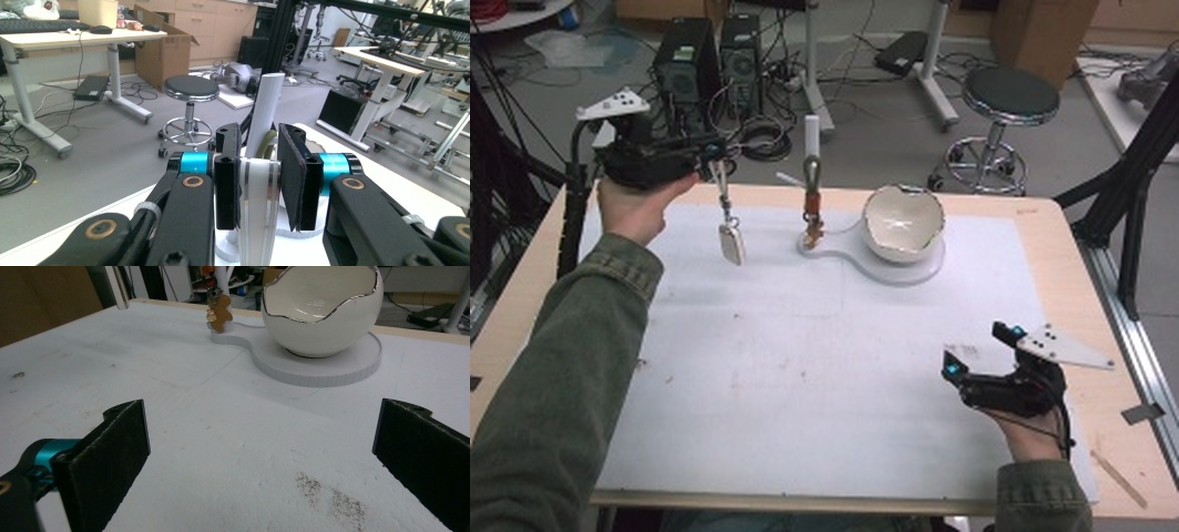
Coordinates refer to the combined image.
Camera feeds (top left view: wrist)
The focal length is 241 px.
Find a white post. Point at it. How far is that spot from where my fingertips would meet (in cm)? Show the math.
Where the fingertips would meet: at (257, 145), depth ≈ 11.2 cm
White post: at (269, 111), depth ≈ 22.7 cm
Forward = object depth - fingertip depth = 22.7 - 11.2 = 11.5 cm
Right of the fingertips ≈ 2.3 cm
Down from the fingertips ≈ -2.6 cm
Straight-line distance = sqrt(forward^2 + right^2 + down^2) = sqrt(11.5^2 + 2.3^2 + (-2.6)^2) = 12.0 cm
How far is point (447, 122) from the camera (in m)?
2.844
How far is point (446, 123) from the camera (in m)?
2.810
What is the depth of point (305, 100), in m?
2.693
